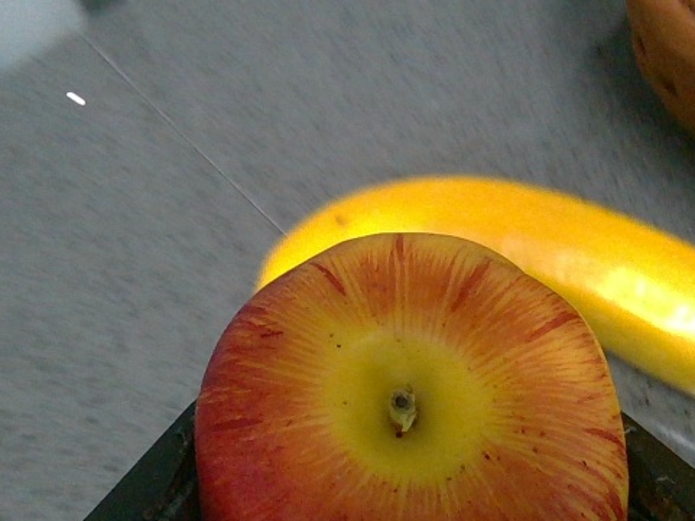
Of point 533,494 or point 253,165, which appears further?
point 253,165

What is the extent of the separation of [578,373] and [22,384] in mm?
213

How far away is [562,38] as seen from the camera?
0.901ft

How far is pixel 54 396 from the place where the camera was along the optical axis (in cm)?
21.3

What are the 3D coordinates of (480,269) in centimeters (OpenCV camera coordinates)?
(1.9, 0.1, 8.2)

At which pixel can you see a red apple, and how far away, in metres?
(408,435), 0.072 metres

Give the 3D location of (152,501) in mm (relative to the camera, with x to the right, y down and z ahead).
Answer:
(-23, 28, 65)

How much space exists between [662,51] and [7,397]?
0.878 feet

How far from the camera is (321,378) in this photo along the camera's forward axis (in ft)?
0.247

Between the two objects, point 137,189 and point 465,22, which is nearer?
point 137,189

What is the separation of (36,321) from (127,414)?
0.062 m

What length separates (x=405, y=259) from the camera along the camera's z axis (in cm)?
8.4

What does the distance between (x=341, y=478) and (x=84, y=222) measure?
22.6cm

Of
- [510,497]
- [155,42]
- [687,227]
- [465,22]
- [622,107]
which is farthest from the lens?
[155,42]

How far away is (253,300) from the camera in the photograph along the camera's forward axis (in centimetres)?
8.4

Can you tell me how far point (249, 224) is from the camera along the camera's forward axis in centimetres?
24.4

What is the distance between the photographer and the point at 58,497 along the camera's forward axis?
19.2cm

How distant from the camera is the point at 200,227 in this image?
247 millimetres
